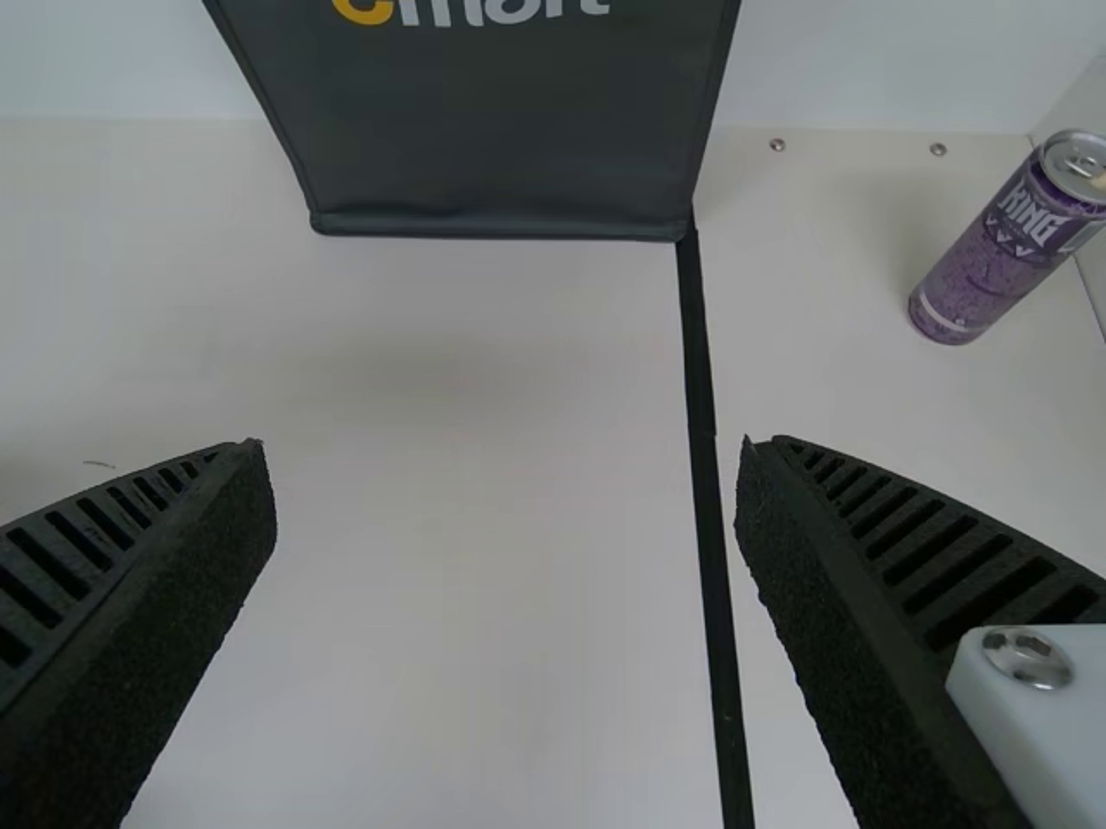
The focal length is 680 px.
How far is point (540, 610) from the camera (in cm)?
41.8
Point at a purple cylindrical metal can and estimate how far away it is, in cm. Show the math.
Pixel: (1046, 211)
Opposite edges: (985, 211), (1053, 270)
Size in the image = sqrt((1053 - 985)**2 + (270 - 211)**2) = 90 px
True size ~ 5.4 cm
Depth = focal length * true size / size in the image = 680 * 5.4 / 90 = 40.8 cm
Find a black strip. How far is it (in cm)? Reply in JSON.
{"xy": [735, 784], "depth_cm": 37.9}
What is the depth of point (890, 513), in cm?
9.0
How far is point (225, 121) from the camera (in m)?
0.587
